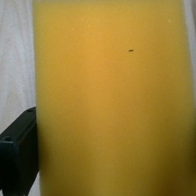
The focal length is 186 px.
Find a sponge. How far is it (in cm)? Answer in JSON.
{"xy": [115, 86], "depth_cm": 6.7}
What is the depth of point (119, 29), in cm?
6.7
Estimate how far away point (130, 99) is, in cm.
6.7
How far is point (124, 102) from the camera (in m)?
0.067
